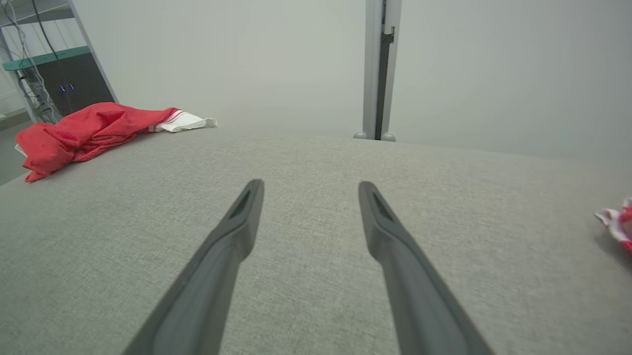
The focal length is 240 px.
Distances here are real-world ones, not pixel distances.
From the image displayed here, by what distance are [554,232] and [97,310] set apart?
1.237 ft

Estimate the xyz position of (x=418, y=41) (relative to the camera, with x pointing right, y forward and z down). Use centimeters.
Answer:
(23.2, 53.1, -29.8)

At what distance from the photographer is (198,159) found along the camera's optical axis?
36.2cm

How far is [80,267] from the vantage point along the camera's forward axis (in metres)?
0.211

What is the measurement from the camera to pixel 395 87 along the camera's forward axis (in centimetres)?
60.5

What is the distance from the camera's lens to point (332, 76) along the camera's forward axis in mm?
637

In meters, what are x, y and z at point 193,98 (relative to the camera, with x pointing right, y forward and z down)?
(-0.420, 0.840, -0.268)

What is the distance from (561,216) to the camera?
8.44 inches

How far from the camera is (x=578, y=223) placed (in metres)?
0.206

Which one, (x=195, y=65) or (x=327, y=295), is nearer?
(x=327, y=295)

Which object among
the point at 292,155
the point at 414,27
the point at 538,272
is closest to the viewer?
the point at 538,272

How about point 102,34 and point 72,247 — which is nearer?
point 72,247

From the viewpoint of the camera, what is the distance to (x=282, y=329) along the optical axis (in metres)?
0.156

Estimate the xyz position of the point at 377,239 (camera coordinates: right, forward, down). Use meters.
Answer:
(0.022, 0.083, 0.022)

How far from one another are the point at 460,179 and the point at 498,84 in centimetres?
39.5

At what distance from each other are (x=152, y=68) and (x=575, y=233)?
1091 mm

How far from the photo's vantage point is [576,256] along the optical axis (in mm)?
178

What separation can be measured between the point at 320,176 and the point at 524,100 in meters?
0.532

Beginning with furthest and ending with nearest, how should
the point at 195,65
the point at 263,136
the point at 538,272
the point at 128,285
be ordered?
the point at 195,65 > the point at 263,136 > the point at 128,285 > the point at 538,272

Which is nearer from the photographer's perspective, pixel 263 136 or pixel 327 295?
pixel 327 295

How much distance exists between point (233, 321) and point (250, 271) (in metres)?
0.037

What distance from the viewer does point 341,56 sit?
60.3cm

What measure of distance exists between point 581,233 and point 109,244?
1.412 feet
